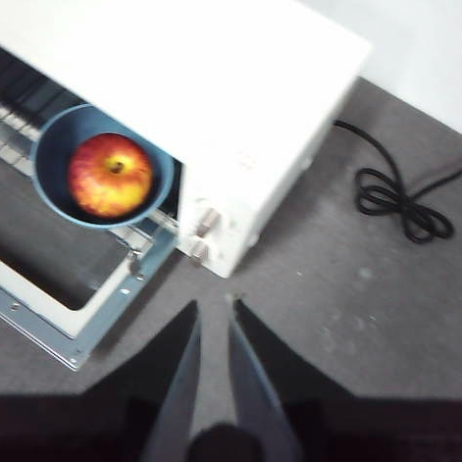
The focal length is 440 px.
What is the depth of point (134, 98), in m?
0.334
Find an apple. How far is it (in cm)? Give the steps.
Position in the image: (109, 170)
Opposite edges: (109, 133), (109, 218)
Span in the image = 218 - 133 = 85 px
Real span ≈ 7.3 cm
Depth = focal length · real span / span in the image = 440 · 7.3 / 85 = 37.8 cm
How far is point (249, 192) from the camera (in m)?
0.317
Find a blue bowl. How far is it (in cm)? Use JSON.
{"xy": [77, 124], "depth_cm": 40.8}
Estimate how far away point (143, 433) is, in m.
0.064
